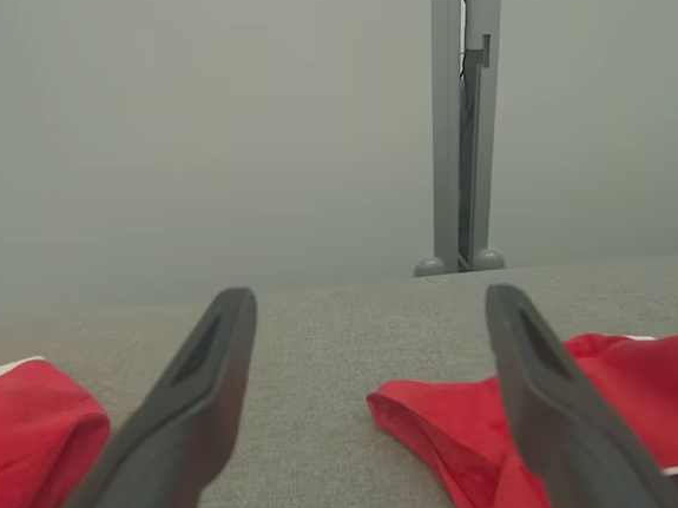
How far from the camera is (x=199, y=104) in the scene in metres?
0.627

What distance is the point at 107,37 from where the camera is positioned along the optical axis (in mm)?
598

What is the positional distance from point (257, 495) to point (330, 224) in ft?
1.539

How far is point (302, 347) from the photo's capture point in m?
0.345

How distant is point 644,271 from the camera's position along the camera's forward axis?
1.322 ft

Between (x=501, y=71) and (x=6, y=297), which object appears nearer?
(x=501, y=71)

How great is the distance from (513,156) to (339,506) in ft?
1.717

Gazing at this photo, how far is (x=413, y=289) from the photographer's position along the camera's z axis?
417mm

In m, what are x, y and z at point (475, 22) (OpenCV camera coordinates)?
(0.144, -0.244, 0.600)

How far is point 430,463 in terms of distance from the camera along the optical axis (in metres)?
0.239

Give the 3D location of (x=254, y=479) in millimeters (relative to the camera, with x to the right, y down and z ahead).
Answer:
(-36, 97, 250)

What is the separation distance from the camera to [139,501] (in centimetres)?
6.4

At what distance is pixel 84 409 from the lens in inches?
10.11

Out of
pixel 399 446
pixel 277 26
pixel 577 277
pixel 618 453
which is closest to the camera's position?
pixel 618 453

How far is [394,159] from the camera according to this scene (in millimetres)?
656

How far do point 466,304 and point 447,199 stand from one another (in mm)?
326

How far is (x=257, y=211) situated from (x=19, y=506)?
1.612 ft

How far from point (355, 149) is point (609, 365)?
46.4 centimetres

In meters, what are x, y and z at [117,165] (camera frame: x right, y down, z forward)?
(-0.245, -0.098, 0.657)

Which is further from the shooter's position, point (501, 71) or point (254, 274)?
point (254, 274)

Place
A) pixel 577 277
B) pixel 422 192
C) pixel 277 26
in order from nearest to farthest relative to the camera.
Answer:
pixel 577 277, pixel 277 26, pixel 422 192

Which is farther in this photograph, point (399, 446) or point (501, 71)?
point (501, 71)

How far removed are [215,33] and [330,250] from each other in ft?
0.889
